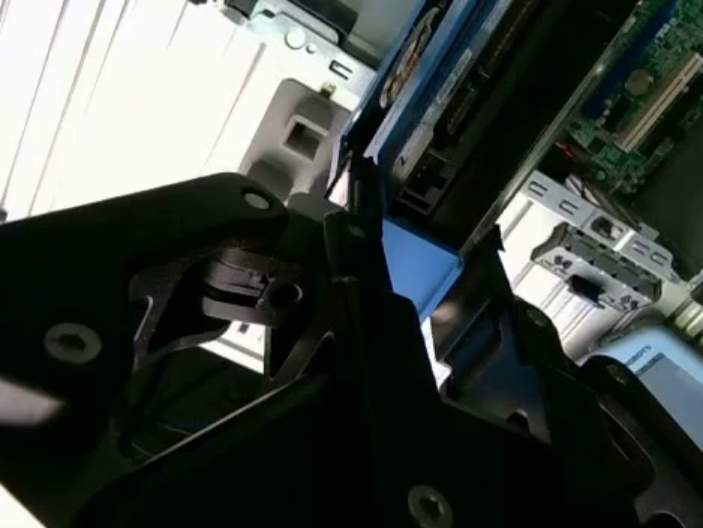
> Of the spot at pixel (363, 375) and the spot at pixel (357, 171), which is a longer way from the camera? Answer in JSON.
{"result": "spot at pixel (357, 171)"}
> Depth of the disk located at (481, 69) from the viewer, in millimetres? Answer in JSON.
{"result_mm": 124}
> Between the spot at pixel (579, 351) and the spot at pixel (697, 144), which is nearer the lens? Answer in JSON.
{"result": "spot at pixel (697, 144)"}
> What is the distance between the camera and the spot at pixel (690, 381), in millimetres? Answer in JSON.
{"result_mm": 564}
> Estimate how far the spot at pixel (363, 375) lies from the disk located at (481, 69) in the physical scene. I need it in millimetres. Answer in JSON.
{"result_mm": 77}
> Please identify which of the spot at pixel (161, 221) and the spot at pixel (462, 321) is nearest the camera. Answer in JSON.
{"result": "spot at pixel (161, 221)"}
